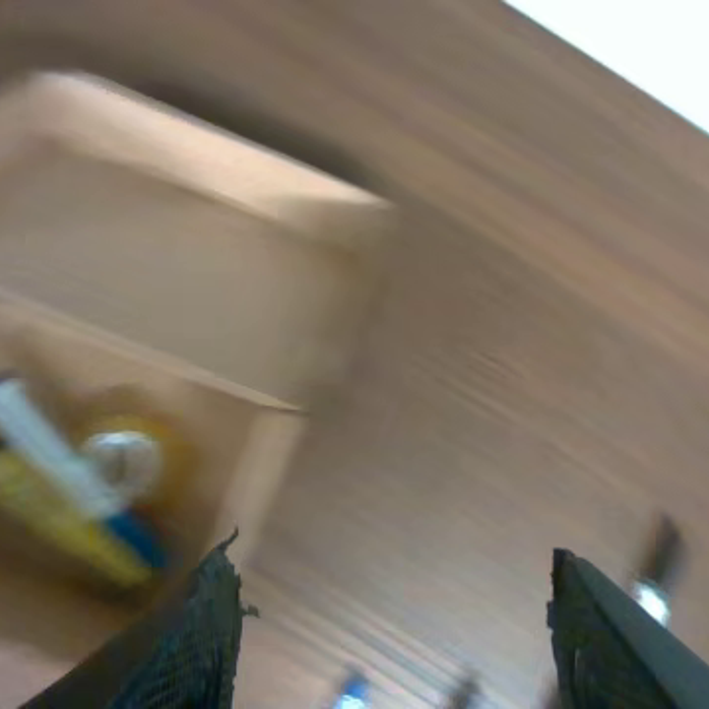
[INFO] the yellow highlighter at (2, 479) side relative to gripper (left/right): left
[INFO] the yellow highlighter at (2, 479) depth from viewpoint (m): 0.364
